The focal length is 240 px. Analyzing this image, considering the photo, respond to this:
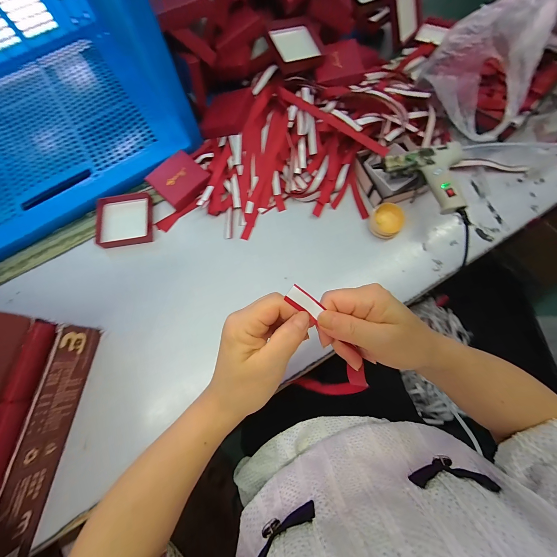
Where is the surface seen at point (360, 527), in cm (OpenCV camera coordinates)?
(6.7, 20.3, 19.6)

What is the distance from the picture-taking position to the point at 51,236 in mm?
449

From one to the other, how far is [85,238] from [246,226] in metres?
0.294

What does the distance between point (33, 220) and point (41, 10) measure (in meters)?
0.520

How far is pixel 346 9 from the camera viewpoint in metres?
0.470

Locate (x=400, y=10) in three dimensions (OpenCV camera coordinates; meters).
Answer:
(0.273, -0.598, 0.537)

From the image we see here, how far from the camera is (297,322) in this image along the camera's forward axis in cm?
18.3

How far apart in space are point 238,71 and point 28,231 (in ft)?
1.614

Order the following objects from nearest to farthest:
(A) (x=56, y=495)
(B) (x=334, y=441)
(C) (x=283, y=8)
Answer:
(B) (x=334, y=441) → (A) (x=56, y=495) → (C) (x=283, y=8)

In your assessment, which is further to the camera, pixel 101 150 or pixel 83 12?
pixel 83 12

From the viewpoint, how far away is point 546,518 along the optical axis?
17.9 centimetres

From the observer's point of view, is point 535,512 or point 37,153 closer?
point 535,512

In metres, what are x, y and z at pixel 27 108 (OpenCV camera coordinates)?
(-0.554, -0.375, 0.530)

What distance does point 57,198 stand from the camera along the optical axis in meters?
0.459

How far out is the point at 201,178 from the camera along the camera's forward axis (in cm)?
44.2

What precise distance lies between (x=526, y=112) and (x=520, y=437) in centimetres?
52.8

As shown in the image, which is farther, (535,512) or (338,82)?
(338,82)

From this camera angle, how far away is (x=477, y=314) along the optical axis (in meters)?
0.770

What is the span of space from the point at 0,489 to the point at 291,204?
1.717ft

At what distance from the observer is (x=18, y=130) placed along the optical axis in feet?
1.685

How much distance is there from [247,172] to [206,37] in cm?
25.3

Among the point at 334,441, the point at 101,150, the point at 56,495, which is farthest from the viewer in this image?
the point at 101,150

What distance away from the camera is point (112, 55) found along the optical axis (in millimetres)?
559
